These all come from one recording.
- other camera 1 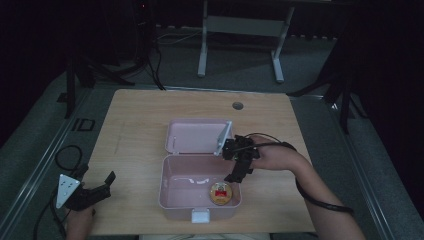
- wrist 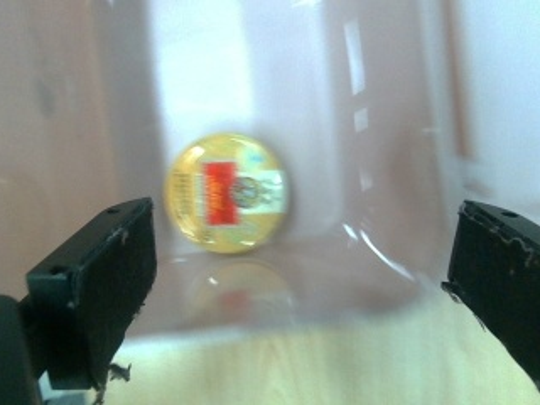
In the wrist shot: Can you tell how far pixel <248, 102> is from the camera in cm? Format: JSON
{"estimate_cm": 23.4}

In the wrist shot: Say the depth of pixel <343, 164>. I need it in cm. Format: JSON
{"estimate_cm": 23.8}

